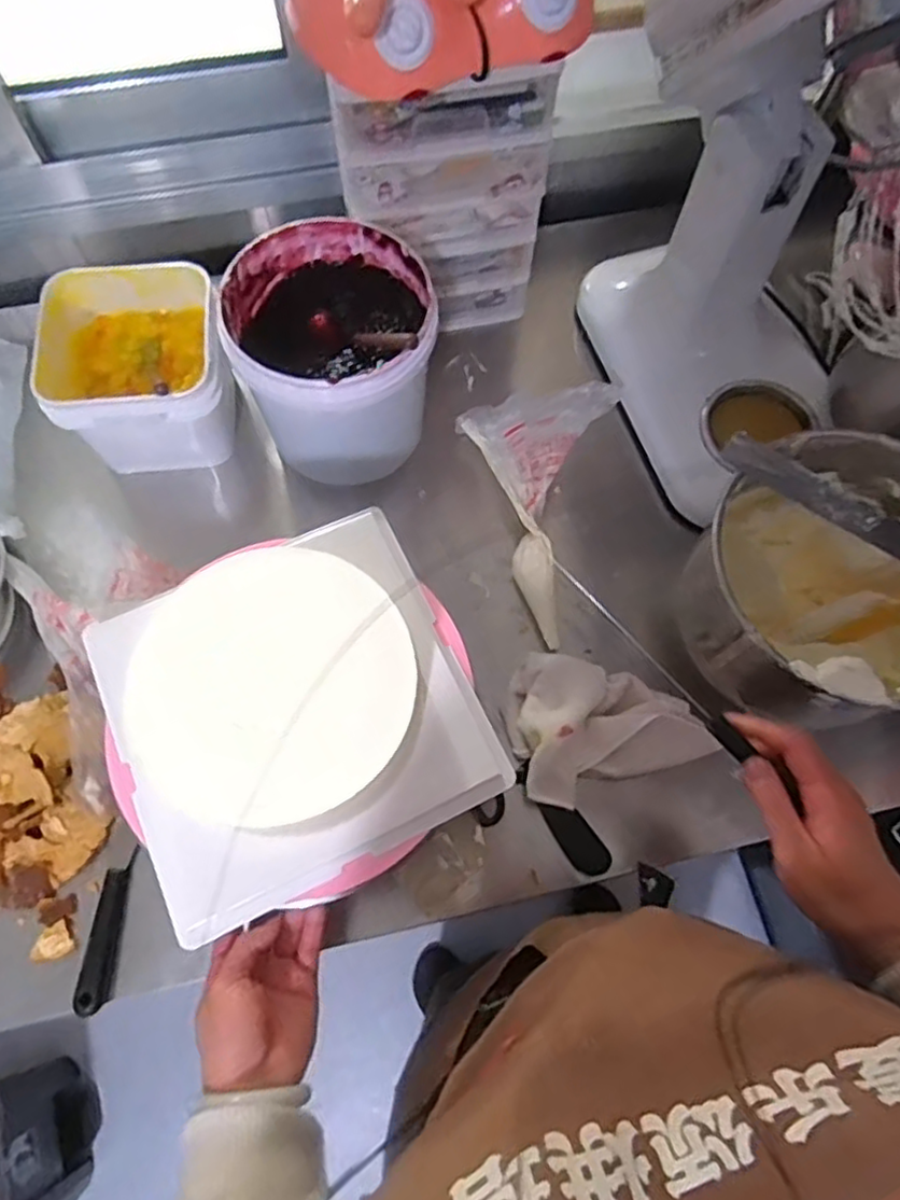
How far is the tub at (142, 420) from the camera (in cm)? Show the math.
Edge pixels: (131, 265), (131, 473)
Actual span ≈ 22.2 cm
Apparent span = 473 - 265 = 208 px
Focal length ≈ 710 px
Distance from the camera = focal length · actual span / apparent span = 710 · 22.2 / 208 = 75.8 cm
